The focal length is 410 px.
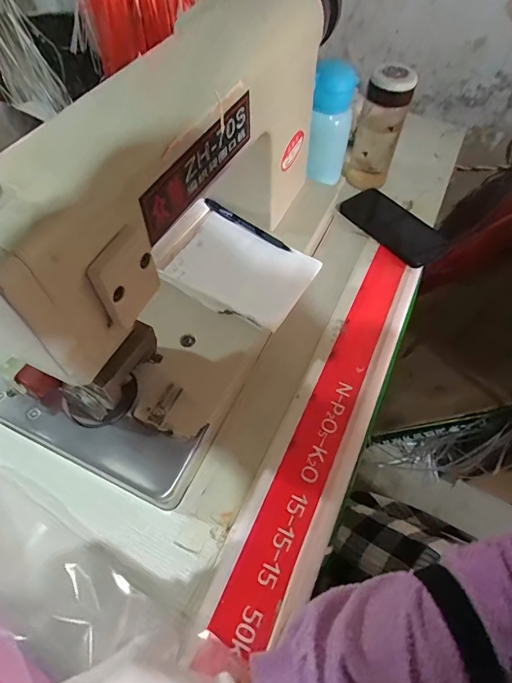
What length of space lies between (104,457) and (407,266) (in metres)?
0.47

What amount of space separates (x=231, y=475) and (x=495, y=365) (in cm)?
82.5

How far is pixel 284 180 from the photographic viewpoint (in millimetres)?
589

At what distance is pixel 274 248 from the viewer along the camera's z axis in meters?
0.54

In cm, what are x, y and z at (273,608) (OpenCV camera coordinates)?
(1.6, 24.5, 37.7)

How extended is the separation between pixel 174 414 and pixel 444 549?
341 millimetres

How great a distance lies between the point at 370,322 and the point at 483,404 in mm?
495

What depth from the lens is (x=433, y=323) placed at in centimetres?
102.9

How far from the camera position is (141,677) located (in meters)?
0.24

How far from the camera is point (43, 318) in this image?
242 mm

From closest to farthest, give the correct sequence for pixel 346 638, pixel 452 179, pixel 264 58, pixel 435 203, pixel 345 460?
pixel 346 638
pixel 345 460
pixel 264 58
pixel 435 203
pixel 452 179

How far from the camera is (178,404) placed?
42.4 centimetres

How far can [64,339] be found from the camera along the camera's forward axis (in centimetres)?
26.8

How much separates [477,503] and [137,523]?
984 mm

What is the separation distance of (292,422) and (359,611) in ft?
0.70

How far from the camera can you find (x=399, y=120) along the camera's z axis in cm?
59.9

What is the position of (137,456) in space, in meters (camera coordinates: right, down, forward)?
(-0.115, 0.111, 0.398)

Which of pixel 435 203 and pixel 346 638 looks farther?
pixel 435 203

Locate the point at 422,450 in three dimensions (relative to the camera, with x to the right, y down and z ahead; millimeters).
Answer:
(452, 295, 1114)

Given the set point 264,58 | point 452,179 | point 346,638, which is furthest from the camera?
point 452,179

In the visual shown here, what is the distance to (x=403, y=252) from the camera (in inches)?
38.29

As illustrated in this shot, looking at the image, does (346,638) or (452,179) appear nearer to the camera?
(346,638)

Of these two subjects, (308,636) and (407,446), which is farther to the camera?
(407,446)
